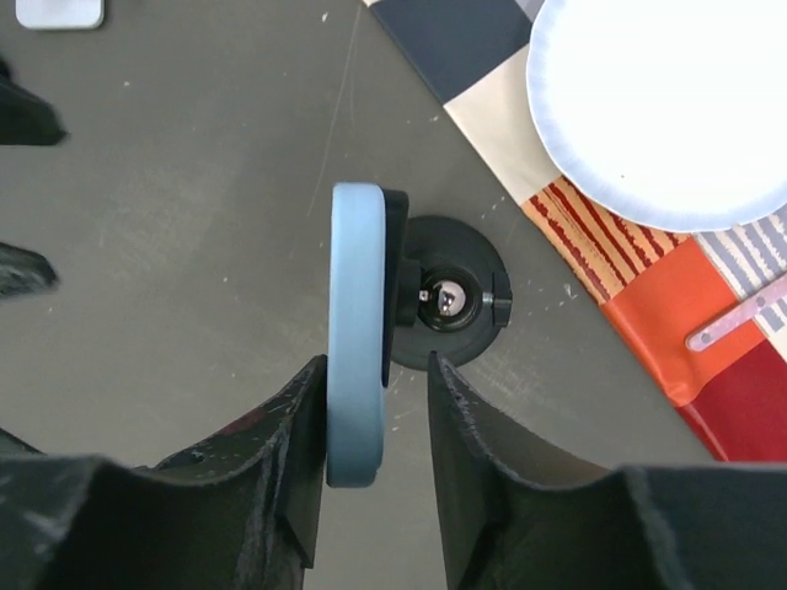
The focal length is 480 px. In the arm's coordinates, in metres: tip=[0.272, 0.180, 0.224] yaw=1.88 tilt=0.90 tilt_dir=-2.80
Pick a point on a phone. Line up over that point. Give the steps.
Phone: at (357, 320)
Going straight down, the gripper lands at: (381, 364)
Offset right in the picture: about -0.004 m
Offset up in the picture: about 0.014 m
Picture right, in the arm's axes = (cos(yaw), sin(yaw)) = (cos(1.88), sin(1.88)) = (-0.304, 0.953)
Picture up, in the arm's axes = (-sin(yaw), cos(yaw)) = (-0.953, -0.304)
Move = offset right * picture right + offset up * picture up = -0.004 * (-0.304, 0.953) + 0.014 * (-0.953, -0.304) = (-0.012, -0.008) m
Target = tip + move = (0.272, 0.180) + (-0.012, -0.008) = (0.260, 0.172) m
Distance to move = sqrt((-0.012)^2 + (-0.008)^2) = 0.014 m
Lined up to begin with (within 0.02 m)? 0.014 < 0.02, so yes
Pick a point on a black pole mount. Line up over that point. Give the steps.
Black pole mount: at (474, 266)
Going straight down, the gripper lands at: (381, 364)
Offset right in the picture: about 0.054 m
Offset up in the picture: about 0.048 m
Picture right, in the arm's axes = (cos(yaw), sin(yaw)) = (cos(1.88), sin(1.88)) = (-0.304, 0.953)
Picture up, in the arm's axes = (-sin(yaw), cos(yaw)) = (-0.953, -0.304)
Move = offset right * picture right + offset up * picture up = 0.054 * (-0.304, 0.953) + 0.048 * (-0.953, -0.304) = (-0.062, 0.037) m
Target = tip + move = (0.272, 0.180) + (-0.062, 0.037) = (0.210, 0.217) m
Distance to move = sqrt((-0.062)^2 + 0.037^2) = 0.072 m
Lined up to begin with (within 0.02 m)? 0.072 >= 0.02, so no
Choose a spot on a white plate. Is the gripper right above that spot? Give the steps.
White plate: at (664, 98)
Going straight down, the gripper lands at: (381, 364)
Offset right in the picture: about 0.185 m
Offset up in the picture: about 0.164 m
Picture right, in the arm's axes = (cos(yaw), sin(yaw)) = (cos(1.88), sin(1.88)) = (-0.304, 0.953)
Picture up, in the arm's axes = (-sin(yaw), cos(yaw)) = (-0.953, -0.304)
Move = offset right * picture right + offset up * picture up = 0.185 * (-0.304, 0.953) + 0.164 * (-0.953, -0.304) = (-0.213, 0.126) m
Target = tip + move = (0.272, 0.180) + (-0.213, 0.126) = (0.059, 0.306) m
Distance to move = sqrt((-0.213)^2 + 0.126^2) = 0.247 m
Lined up (within 0.02 m)? 0.247 >= 0.02, so no
